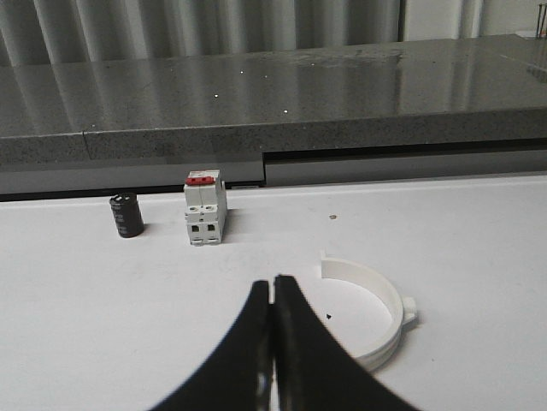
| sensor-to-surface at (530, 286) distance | 380 mm. |
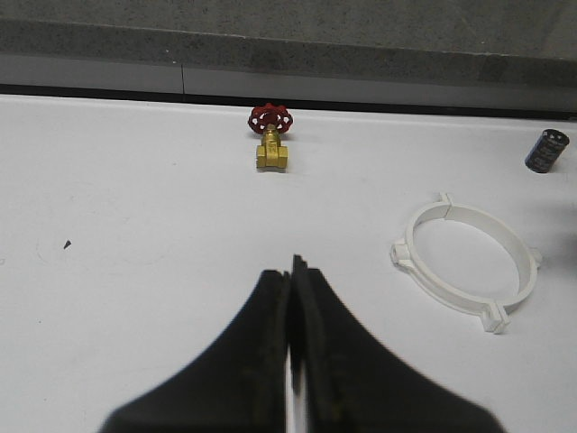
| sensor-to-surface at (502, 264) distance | 437 mm. |
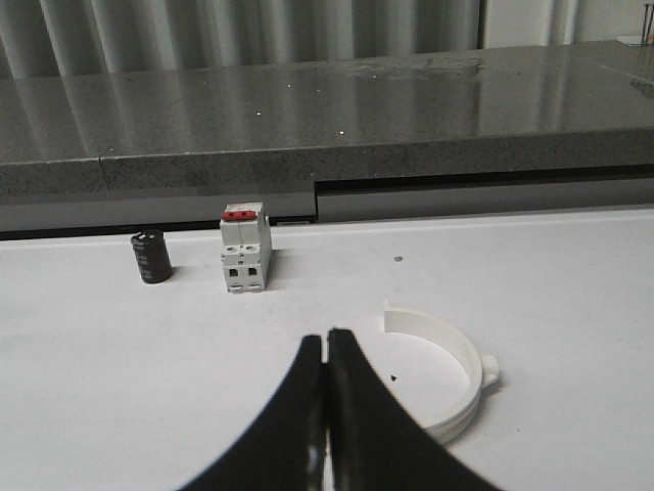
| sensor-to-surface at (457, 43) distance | 1066 mm. |
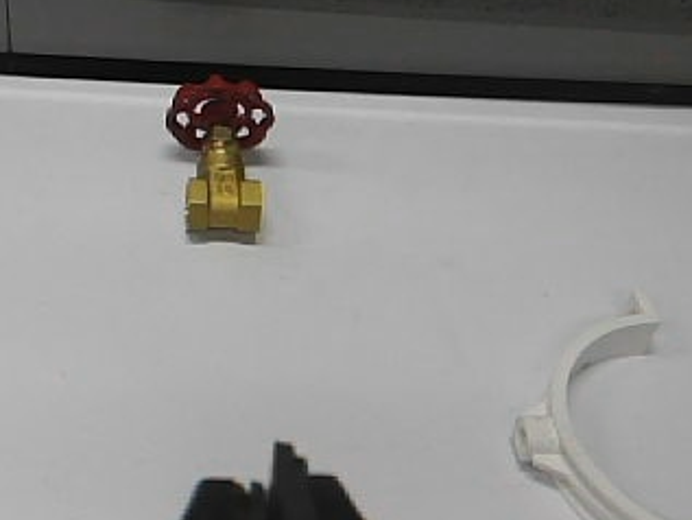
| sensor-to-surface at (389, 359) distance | 457 mm. |
